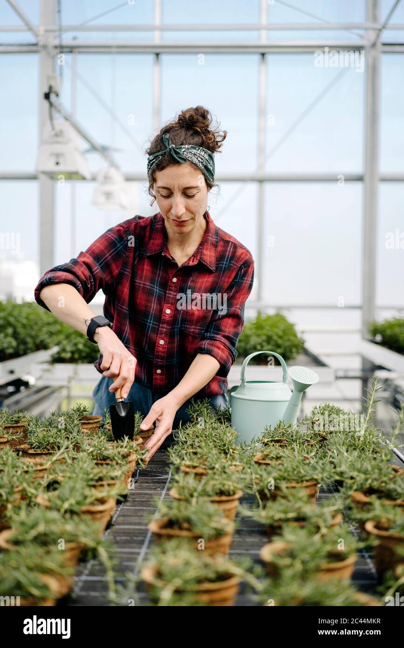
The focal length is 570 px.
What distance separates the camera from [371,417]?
4.74 feet

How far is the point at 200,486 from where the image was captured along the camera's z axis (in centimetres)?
99

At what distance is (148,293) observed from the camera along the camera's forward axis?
1.90 m

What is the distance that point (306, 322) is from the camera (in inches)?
255

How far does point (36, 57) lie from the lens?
638 cm

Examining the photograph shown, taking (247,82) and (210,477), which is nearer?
(210,477)

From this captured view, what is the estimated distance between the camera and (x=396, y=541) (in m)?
0.85

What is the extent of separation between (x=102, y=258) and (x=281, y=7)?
5.66 meters

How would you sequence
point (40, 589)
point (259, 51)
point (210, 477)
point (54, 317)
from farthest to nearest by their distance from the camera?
point (259, 51), point (54, 317), point (210, 477), point (40, 589)

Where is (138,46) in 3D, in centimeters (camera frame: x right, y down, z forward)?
(-70, -305, 630)

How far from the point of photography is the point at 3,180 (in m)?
6.39

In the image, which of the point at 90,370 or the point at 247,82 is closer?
the point at 90,370

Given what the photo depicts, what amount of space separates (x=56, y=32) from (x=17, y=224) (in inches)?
81.9

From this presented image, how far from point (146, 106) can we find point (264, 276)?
2330mm

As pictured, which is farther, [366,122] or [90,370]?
[366,122]

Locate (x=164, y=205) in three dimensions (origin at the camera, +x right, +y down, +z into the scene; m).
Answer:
(-0.11, -0.35, 1.67)

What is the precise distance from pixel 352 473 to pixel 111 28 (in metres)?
5.87

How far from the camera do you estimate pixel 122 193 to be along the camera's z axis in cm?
524

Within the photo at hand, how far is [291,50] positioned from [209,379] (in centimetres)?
565

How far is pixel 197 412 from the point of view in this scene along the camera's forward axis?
165cm

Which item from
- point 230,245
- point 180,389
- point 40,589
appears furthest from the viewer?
point 230,245

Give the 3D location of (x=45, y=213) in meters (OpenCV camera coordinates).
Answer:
(-1.75, -1.23, 6.40)

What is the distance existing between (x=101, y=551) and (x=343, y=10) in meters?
6.85
